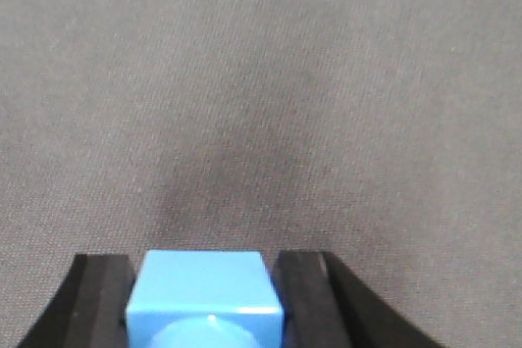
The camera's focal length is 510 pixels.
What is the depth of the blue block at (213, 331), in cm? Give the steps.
True size ≈ 2.7 cm
Opposite edges: (128, 329), (282, 334)
Size in the image = √((282 − 128)² + (334 − 329)²) = 154 px
Distance from the camera = focal length × true size / size in the image = 510 × 2.7 / 154 = 8.9 cm
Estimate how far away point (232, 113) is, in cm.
28.6
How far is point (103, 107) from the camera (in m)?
0.289
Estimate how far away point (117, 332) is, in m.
0.086
